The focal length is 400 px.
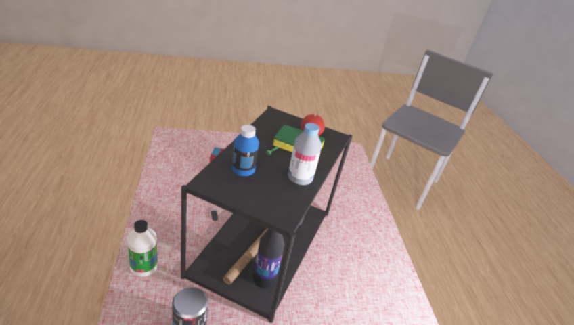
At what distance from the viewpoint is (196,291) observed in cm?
86.7

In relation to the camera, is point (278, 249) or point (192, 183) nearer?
point (192, 183)

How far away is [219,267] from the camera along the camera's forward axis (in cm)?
104.1

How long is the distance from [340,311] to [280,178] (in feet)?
1.260

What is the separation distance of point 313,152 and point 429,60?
2.004 metres

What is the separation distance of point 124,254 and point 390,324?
2.295 feet

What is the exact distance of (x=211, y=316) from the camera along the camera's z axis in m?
0.945

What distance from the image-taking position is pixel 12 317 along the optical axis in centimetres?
165.1

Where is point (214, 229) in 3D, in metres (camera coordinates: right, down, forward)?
(-0.209, 0.194, 1.159)

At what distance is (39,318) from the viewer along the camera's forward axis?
1664mm

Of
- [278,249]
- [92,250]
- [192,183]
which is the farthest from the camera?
[92,250]

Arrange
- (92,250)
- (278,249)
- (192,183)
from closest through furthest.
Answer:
(192,183) < (278,249) < (92,250)

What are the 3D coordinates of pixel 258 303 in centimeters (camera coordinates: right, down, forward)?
(-7.0, 34.2, 97.7)

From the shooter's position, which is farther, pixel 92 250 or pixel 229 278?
pixel 92 250

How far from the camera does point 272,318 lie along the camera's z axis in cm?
94.5

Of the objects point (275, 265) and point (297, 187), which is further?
point (275, 265)

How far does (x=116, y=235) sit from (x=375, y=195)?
54.21 inches

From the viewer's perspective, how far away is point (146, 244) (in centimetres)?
94.3

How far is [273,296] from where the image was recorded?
100.0 centimetres

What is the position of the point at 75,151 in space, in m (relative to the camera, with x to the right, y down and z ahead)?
(-1.327, -0.070, 2.527)

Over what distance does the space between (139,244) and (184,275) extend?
143 mm

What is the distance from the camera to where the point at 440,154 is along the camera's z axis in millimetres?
2354

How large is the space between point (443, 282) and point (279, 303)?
147.3cm
